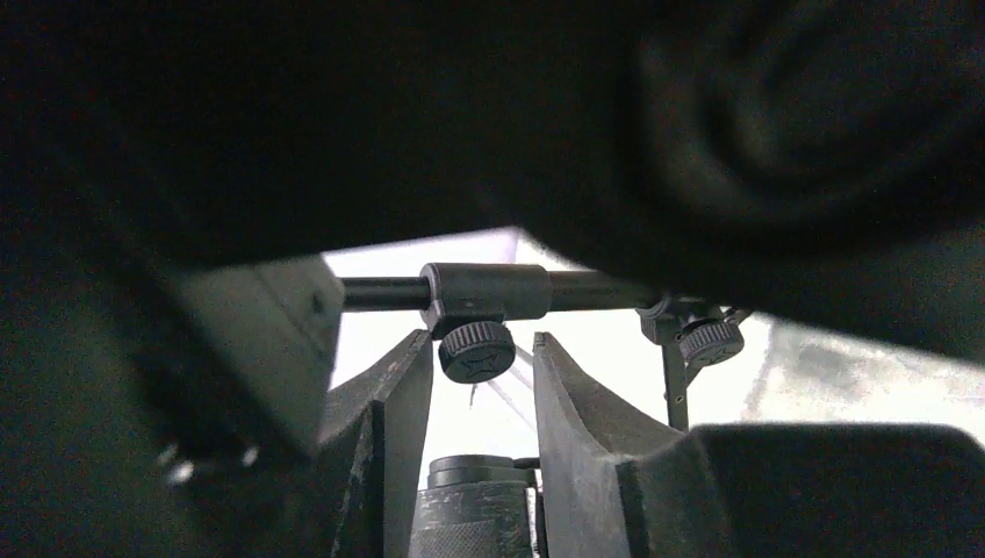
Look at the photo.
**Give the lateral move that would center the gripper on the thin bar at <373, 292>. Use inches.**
1.1 left

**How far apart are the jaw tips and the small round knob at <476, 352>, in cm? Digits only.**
1.4

